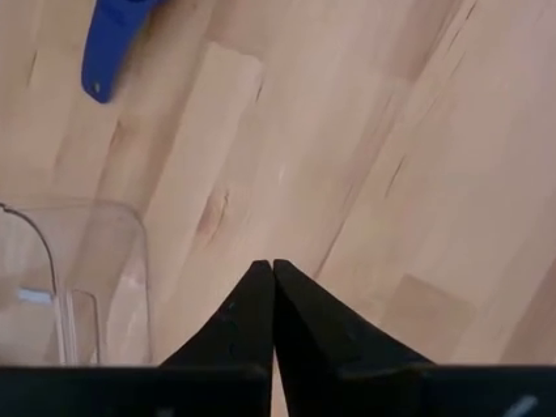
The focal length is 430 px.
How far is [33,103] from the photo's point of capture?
33.0 centimetres

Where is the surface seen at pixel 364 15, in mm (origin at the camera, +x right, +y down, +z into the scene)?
(51, -116, 257)

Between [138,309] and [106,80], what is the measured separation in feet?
0.585

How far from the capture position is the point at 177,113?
0.977ft

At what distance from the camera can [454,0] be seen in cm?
24.4

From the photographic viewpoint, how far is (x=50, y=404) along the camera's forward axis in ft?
0.108

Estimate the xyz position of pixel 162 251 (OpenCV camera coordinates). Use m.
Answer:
(-0.089, 0.033, 0.318)

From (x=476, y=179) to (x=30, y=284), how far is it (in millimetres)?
363

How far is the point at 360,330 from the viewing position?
70mm

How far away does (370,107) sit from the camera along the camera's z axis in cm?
26.4

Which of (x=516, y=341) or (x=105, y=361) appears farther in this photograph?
(x=105, y=361)

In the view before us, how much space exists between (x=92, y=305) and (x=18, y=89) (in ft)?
0.632

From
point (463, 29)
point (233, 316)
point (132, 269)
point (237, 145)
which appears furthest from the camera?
point (132, 269)

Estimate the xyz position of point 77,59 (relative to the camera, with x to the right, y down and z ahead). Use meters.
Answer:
(-0.156, -0.116, 0.312)

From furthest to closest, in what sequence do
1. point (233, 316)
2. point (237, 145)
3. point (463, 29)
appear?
point (237, 145)
point (463, 29)
point (233, 316)

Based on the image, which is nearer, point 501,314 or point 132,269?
point 501,314

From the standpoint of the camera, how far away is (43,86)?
0.325 meters

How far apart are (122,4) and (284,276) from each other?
25.9 cm

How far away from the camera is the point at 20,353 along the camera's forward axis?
377 mm

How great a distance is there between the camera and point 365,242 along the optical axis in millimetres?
278

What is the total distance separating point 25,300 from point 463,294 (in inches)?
14.07

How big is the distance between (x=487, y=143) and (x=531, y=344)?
0.120 m

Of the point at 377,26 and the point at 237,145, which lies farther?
the point at 237,145
